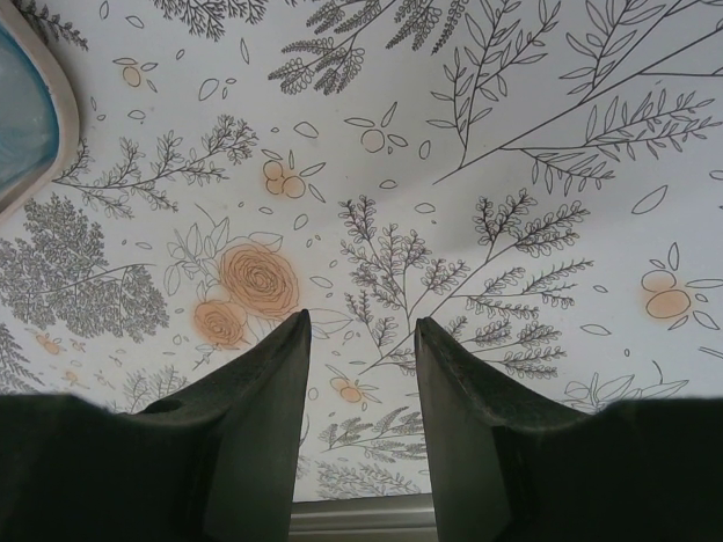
<question>depth check: the spot at (271,209) beyond the spot at (56,263)?
(1) No
(2) Yes</question>
<answer>1</answer>
<question>What's the distance from my viewpoint to the spot at (467,449)?
(1) 7 centimetres
(2) 10 centimetres</question>
<answer>1</answer>
<question>Check whether the distance from the camera to the spot at (235,158) is below 23 centimetres.
(1) Yes
(2) No</question>
<answer>1</answer>
<question>please estimate depth for the spot at (319,198)
(1) 28 centimetres
(2) 17 centimetres
(3) 11 centimetres
(4) 44 centimetres</question>
<answer>2</answer>
<question>If I'm looking through this camera, how far away is the spot at (329,121)?
(1) 15 centimetres
(2) 6 centimetres
(3) 10 centimetres
(4) 4 centimetres</question>
<answer>1</answer>
<question>How far away from the viewer does the spot at (605,302) sit?
(1) 48 centimetres
(2) 27 centimetres
(3) 16 centimetres
(4) 9 centimetres</question>
<answer>3</answer>
<question>Checking: how far is the spot at (467,449) from the spot at (235,158)?
(1) 14 centimetres
(2) 23 centimetres
(3) 8 centimetres</question>
<answer>1</answer>
